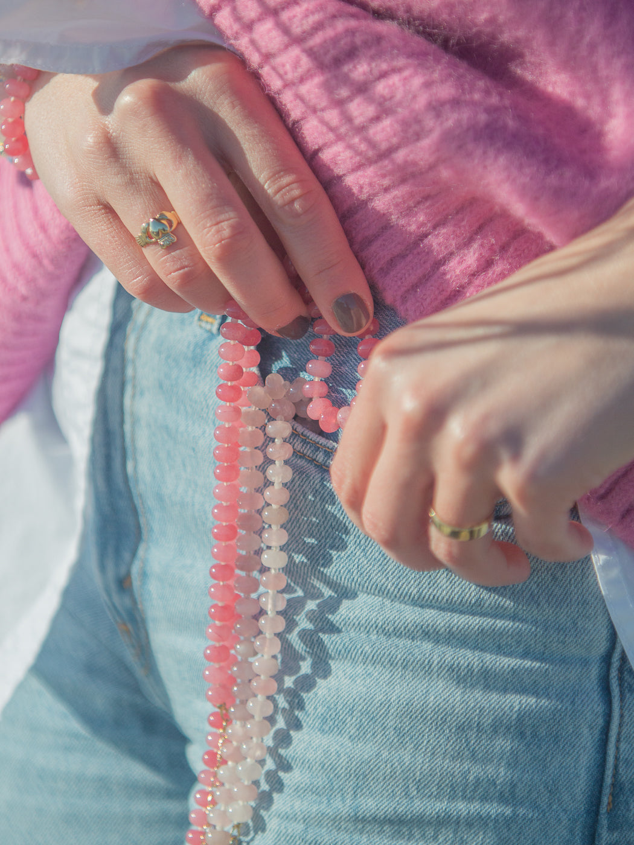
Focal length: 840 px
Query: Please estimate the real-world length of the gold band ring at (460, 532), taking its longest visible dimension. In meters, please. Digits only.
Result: 0.018
